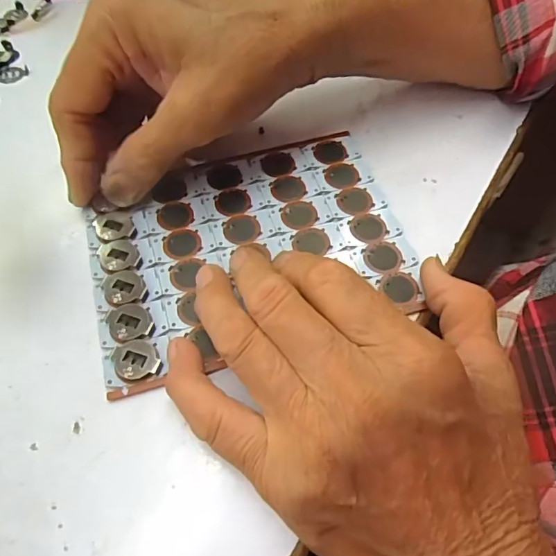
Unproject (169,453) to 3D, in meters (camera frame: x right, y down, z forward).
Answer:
(-0.042, 0.068, 0.183)

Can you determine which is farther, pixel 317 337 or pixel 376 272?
pixel 376 272

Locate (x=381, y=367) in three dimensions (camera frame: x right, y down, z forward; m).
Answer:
(0.033, 0.029, 0.151)

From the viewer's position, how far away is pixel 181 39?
0.645ft

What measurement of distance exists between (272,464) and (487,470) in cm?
7.1

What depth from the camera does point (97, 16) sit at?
0.643 ft

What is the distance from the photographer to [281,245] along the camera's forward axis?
232mm

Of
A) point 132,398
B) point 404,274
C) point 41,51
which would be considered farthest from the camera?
point 41,51

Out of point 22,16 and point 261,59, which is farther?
point 22,16

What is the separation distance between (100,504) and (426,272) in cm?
16.3

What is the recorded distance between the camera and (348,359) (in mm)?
157

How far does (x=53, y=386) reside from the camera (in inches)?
7.76

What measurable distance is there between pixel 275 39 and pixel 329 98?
8.6 centimetres

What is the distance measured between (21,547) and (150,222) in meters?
0.14

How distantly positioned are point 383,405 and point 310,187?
13.6cm

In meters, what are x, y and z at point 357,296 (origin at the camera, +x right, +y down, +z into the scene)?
(0.028, 0.007, 0.169)

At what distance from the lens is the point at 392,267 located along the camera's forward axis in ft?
0.73

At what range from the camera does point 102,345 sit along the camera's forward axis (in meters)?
0.20

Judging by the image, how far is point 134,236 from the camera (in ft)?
0.76

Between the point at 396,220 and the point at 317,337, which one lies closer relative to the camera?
the point at 317,337

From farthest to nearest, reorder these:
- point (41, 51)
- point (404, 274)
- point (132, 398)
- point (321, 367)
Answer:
point (41, 51) > point (404, 274) > point (132, 398) > point (321, 367)

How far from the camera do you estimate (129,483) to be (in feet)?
0.58

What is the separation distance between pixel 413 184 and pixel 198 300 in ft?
0.44
